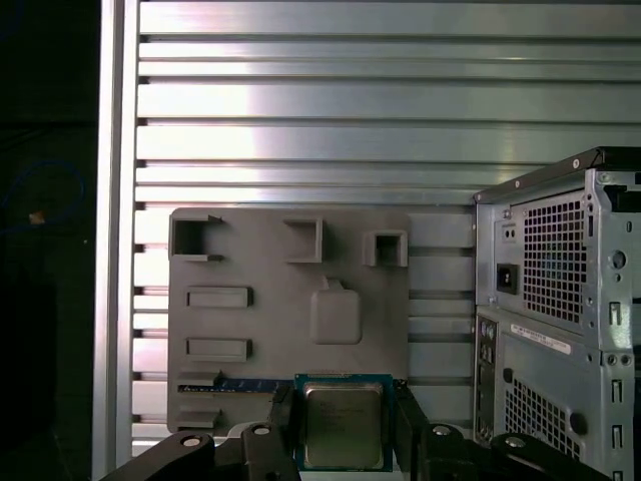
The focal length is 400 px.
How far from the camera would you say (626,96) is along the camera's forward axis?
36.5cm

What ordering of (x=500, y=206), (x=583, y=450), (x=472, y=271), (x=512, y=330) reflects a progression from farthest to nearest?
(x=472, y=271) > (x=500, y=206) > (x=512, y=330) > (x=583, y=450)

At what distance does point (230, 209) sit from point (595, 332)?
0.29 metres

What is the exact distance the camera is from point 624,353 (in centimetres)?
19.3

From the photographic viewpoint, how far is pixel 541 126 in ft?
1.20

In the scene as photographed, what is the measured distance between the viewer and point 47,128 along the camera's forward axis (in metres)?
1.17

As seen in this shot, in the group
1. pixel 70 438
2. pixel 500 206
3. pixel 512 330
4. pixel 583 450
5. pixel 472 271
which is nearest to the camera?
pixel 583 450

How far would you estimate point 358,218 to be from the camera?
1.185 ft

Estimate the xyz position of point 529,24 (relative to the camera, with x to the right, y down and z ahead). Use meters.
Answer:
(0.195, -0.206, 0.366)

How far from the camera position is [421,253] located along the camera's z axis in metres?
0.37

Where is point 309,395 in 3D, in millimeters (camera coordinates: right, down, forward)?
(-4, 55, 144)

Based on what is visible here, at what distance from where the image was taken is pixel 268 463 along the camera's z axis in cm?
9.0

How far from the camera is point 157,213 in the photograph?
0.37 metres

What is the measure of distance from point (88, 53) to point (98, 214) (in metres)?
1.16

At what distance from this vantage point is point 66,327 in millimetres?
1213

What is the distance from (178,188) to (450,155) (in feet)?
0.84

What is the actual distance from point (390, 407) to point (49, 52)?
1557 mm

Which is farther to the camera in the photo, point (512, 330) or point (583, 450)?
point (512, 330)

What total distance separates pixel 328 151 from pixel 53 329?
1.24 metres

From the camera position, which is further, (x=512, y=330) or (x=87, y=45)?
(x=87, y=45)

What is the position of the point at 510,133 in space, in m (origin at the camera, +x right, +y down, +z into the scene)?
(0.176, -0.104, 0.366)

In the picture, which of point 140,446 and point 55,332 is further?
point 55,332

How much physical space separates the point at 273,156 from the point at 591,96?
0.30m
